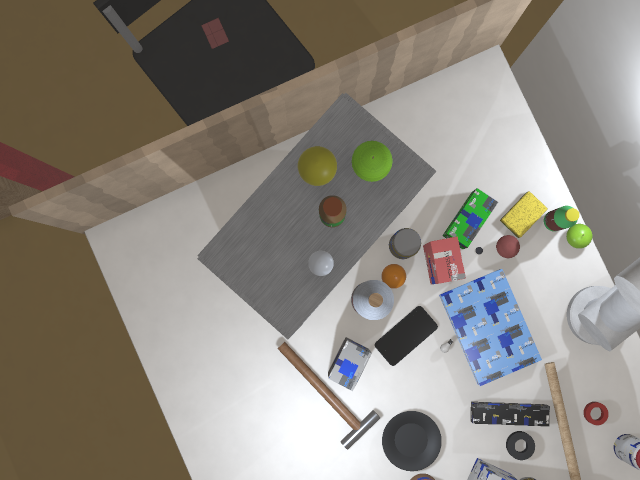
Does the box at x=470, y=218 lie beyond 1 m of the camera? yes
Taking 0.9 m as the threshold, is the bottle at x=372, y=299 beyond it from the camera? yes
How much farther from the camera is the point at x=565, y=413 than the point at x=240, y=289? by 0.57 m
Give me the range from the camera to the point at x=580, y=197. The camera is 2.46 m from the point at x=580, y=197.
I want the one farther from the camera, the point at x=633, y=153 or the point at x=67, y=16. Looks like the point at x=67, y=16.
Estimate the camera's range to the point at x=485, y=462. Approximately 1.94 m.
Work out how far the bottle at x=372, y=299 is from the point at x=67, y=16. Straight line: 1.94 m.
